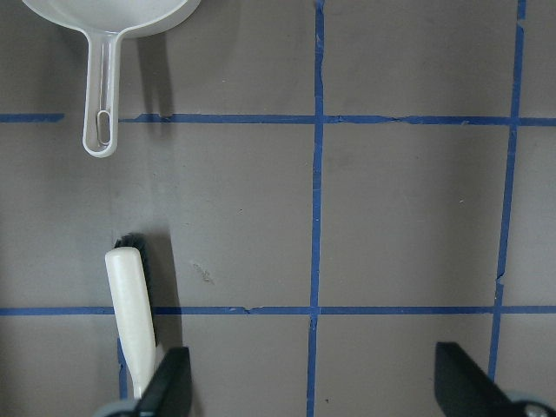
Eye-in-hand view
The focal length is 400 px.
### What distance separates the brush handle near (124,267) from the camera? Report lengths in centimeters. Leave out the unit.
45.0

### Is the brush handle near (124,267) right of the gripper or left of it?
left

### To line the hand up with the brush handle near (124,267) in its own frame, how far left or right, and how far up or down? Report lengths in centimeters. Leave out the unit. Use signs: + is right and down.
[-18.6, 4.0]

